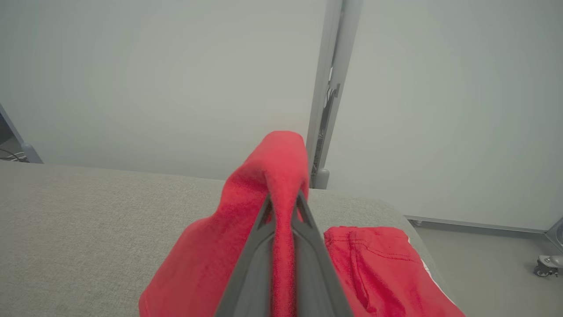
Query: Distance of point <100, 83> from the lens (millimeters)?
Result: It's 571 millimeters away.
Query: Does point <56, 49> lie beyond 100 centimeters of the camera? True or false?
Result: false
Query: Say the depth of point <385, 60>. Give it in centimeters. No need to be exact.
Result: Somewhere near 50 centimeters.
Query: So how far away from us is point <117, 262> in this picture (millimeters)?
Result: Looks like 261 millimeters.
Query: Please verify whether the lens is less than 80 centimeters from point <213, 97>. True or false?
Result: true
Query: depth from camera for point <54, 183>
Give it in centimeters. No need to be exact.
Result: Looks like 40 centimeters.
